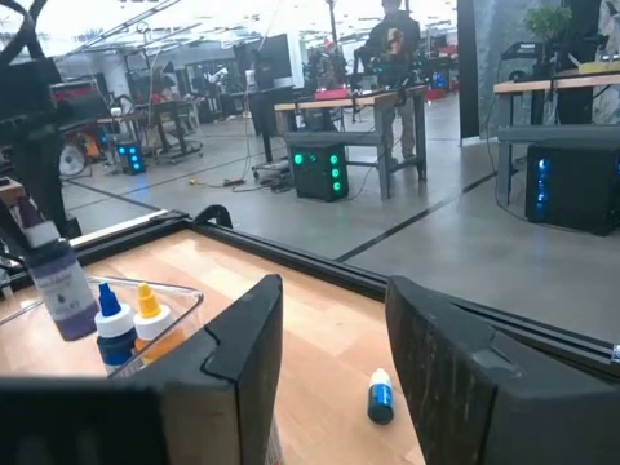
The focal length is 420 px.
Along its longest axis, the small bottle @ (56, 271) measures 11.8 centimeters.
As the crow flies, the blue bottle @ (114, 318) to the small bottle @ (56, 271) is 5.8 centimeters.
